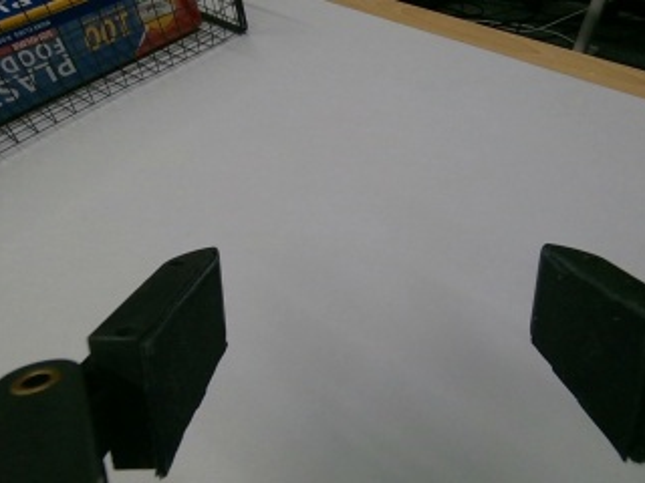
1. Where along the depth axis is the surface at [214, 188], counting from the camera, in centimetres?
24.6 centimetres
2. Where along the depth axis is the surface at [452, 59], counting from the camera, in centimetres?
31.9 centimetres
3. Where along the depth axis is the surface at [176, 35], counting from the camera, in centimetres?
35.3 centimetres
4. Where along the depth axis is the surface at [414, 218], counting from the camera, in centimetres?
22.3 centimetres
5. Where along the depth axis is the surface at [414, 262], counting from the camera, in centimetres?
20.6 centimetres
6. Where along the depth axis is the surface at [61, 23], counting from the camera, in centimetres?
29.1 centimetres
